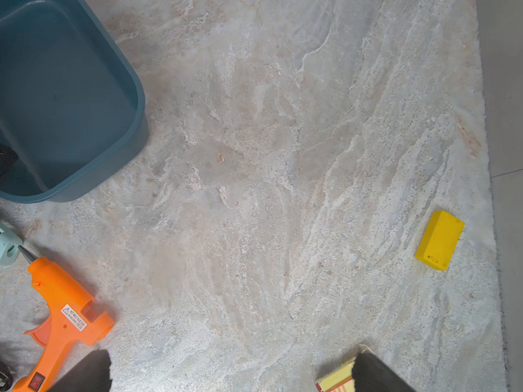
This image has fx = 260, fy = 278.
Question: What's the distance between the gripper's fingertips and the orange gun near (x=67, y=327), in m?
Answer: about 0.250 metres

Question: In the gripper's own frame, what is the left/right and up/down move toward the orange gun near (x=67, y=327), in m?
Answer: left: 0.170 metres, then down: 0.130 metres

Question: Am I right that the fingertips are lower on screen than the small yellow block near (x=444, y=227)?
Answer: yes

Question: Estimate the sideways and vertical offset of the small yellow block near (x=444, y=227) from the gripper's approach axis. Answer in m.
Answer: right: 0.250 metres, then down: 0.061 metres

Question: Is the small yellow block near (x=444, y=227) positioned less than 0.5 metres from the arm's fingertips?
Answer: yes

